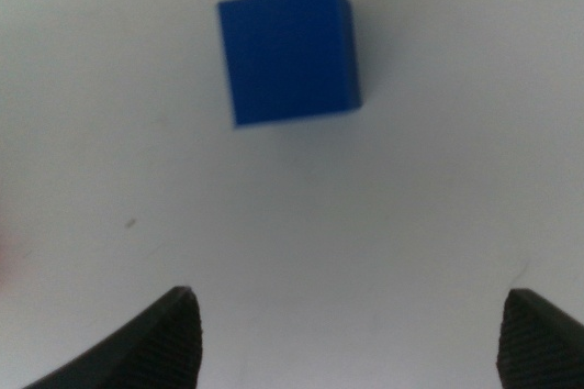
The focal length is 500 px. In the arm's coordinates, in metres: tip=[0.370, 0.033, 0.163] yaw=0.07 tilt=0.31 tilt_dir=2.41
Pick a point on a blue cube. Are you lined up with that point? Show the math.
Blue cube: at (285, 30)
Where the gripper would land: (398, 212)
Offset right in the picture ~ -0.044 m
Offset up in the picture ~ 0.084 m
Picture right, in the arm's axes = (cos(yaw), sin(yaw)) = (cos(0.07), sin(0.07)) = (0.998, 0.070)
Picture up, in the arm's axes = (-sin(yaw), cos(yaw)) = (-0.070, 0.998)
Move = offset right * picture right + offset up * picture up = -0.044 * (0.998, 0.070) + 0.084 * (-0.070, 0.998) = (-0.050, 0.081) m
Target = tip + move = (0.370, 0.033) + (-0.050, 0.081) = (0.320, 0.114) m
Length of the move = sqrt((-0.050)**2 + 0.081**2) = 0.095 m
Lined up (within 0.02 m)? 0.095 >= 0.02, so no
